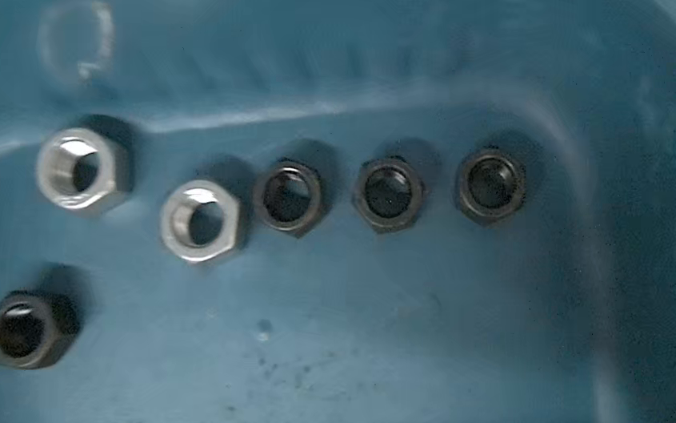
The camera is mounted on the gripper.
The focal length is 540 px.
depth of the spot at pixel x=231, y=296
7.0 in.
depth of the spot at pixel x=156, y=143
7.3 in.
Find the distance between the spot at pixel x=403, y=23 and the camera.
5.7 in.
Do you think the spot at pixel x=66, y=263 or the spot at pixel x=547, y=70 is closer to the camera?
The spot at pixel x=547, y=70.
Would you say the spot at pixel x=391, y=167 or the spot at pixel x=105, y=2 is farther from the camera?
The spot at pixel x=391, y=167.
